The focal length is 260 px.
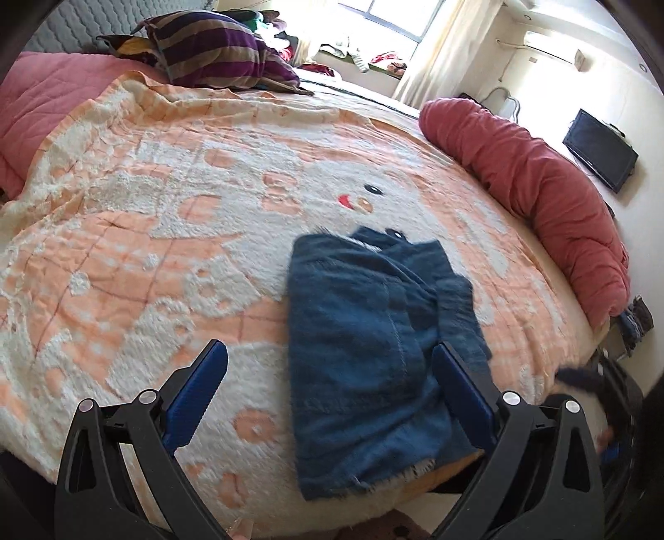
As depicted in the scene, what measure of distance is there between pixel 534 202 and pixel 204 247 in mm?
893

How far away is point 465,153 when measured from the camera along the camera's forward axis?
2.420 feet

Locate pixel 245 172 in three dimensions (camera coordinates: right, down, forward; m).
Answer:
(-0.115, -0.139, 0.317)

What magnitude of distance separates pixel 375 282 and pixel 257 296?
93 mm

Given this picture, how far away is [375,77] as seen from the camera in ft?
7.21

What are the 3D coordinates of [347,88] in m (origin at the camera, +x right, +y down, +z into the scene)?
(0.098, -1.015, 1.129)

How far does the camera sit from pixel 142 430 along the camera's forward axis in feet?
0.15

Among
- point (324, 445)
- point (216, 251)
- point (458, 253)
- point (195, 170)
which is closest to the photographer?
point (324, 445)

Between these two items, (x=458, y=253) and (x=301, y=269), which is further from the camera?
(x=458, y=253)

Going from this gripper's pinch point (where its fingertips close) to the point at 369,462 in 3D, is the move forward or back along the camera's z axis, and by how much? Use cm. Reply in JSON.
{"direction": "back", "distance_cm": 2.8}

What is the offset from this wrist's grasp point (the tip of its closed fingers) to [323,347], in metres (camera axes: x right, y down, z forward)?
(-0.003, 0.008, 0.016)

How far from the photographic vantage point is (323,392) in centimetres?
13.0

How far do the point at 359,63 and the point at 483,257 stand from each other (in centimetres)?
277.6

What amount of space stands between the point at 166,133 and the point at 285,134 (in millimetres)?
233

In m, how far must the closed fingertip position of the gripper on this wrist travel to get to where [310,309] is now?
0.04

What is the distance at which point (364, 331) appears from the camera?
0.15m

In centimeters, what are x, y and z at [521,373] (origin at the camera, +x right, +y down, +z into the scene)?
(23.7, 12.2, 23.2)

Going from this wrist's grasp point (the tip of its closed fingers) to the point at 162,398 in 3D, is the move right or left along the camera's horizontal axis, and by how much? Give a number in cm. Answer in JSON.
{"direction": "left", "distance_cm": 5.6}

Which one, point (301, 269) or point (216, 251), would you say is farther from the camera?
point (216, 251)

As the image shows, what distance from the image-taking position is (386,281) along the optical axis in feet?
0.61

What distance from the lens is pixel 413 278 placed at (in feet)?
0.67

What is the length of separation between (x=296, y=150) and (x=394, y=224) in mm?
220

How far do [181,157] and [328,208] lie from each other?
0.753 ft

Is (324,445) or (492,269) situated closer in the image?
(324,445)

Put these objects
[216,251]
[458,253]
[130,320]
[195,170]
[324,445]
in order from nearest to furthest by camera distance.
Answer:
[324,445], [130,320], [216,251], [195,170], [458,253]

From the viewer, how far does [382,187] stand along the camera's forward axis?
41.4cm

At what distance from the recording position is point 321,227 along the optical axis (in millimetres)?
288
